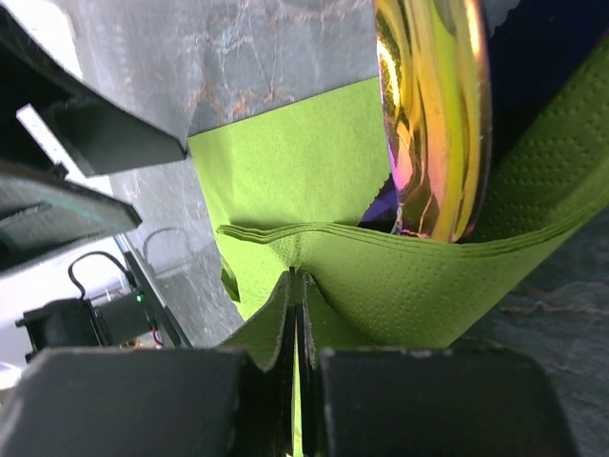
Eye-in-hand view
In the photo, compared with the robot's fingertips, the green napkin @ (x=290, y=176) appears higher.
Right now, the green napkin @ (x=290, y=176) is 4.2 cm from the gripper tips.
